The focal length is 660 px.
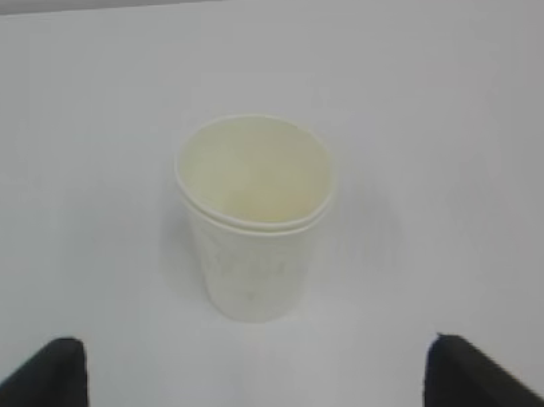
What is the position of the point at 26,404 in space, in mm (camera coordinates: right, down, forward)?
(-33, 27, 88)

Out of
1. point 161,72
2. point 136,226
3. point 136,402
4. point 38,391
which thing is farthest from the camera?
point 161,72

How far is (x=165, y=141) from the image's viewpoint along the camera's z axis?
17.03 inches

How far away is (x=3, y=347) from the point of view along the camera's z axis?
0.323 m

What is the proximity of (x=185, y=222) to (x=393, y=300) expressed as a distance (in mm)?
126

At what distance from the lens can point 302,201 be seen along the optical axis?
31.6 centimetres

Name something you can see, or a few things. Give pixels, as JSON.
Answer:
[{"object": "paper cup", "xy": [255, 214]}]

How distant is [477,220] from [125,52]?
28.3cm

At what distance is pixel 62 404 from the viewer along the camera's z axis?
100 millimetres

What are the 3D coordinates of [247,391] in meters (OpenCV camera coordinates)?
(-0.012, 0.090, 0.313)

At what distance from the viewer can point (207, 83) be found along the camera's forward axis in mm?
476

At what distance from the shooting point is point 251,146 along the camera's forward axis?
323 millimetres

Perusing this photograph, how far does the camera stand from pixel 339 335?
33.6cm

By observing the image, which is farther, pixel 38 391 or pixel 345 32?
pixel 345 32

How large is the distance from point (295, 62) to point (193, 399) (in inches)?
10.95

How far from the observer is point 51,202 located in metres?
0.391

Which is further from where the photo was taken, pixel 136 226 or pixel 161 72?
pixel 161 72

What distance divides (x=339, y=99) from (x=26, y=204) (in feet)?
0.728
